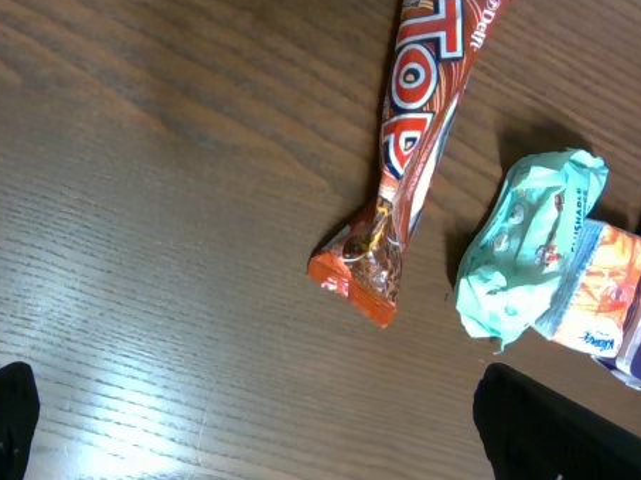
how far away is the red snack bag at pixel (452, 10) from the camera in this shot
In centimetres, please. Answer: I'd say 20.9cm.
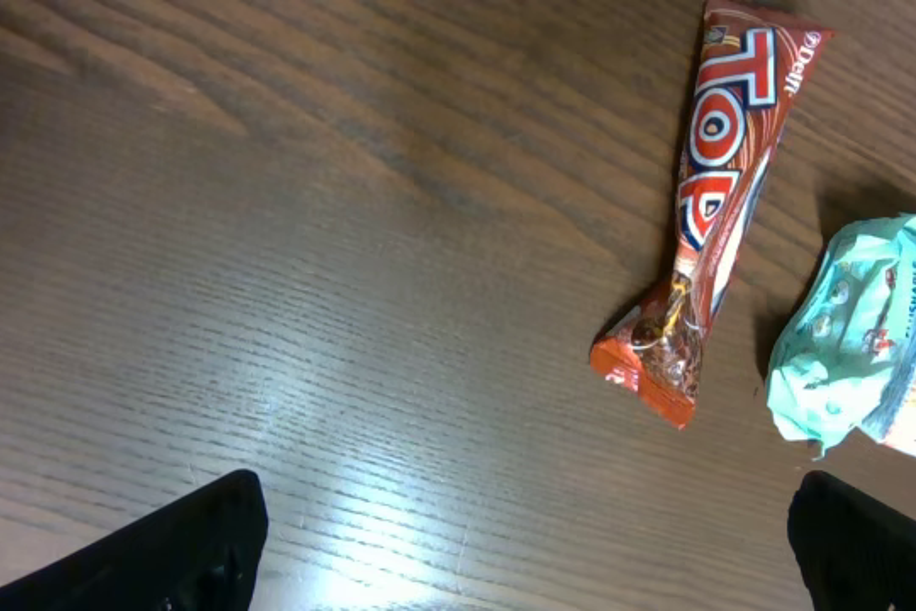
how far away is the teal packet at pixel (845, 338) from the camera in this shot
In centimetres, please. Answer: I'd say 24.2cm.
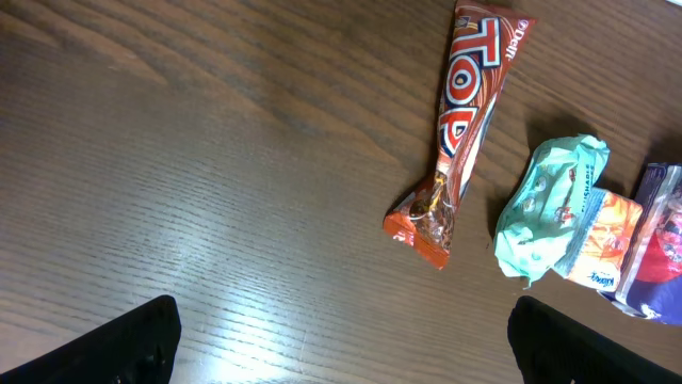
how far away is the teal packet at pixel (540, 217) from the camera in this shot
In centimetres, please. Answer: I'd say 24.2cm.
